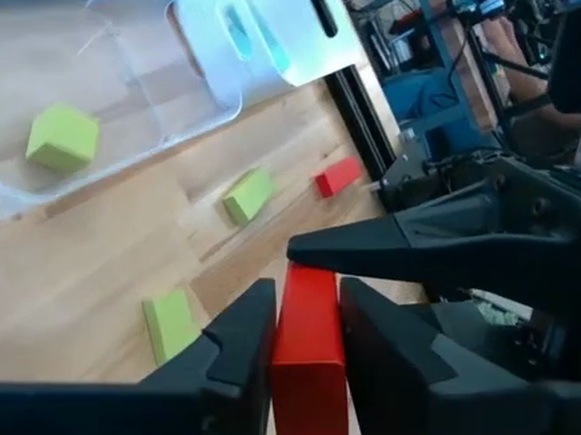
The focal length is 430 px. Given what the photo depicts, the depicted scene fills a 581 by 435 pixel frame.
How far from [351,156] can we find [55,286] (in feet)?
1.430

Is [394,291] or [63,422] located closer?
[63,422]

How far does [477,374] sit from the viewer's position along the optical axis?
63mm

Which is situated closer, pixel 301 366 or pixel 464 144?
pixel 301 366

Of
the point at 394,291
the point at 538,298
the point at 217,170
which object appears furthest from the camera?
the point at 394,291

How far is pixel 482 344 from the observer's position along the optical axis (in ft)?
0.497

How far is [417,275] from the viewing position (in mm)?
137

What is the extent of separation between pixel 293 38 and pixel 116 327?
398mm

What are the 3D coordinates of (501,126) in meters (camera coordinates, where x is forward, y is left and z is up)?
(1.436, -0.685, 0.297)

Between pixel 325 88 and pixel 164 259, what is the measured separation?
0.371m

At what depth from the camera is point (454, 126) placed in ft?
4.945

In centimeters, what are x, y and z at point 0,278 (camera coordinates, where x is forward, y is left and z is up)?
(23.8, 16.5, -3.5)

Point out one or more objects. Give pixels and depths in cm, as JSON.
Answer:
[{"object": "yellow-green block", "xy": [62, 134], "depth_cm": 25.7}, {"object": "long red block", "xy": [307, 362], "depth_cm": 7.9}]

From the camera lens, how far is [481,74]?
1.447 m

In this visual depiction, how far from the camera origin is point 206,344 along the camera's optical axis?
6.9 cm

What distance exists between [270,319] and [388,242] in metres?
0.062

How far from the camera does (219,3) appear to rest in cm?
37.3

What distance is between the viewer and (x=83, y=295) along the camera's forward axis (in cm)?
27.2
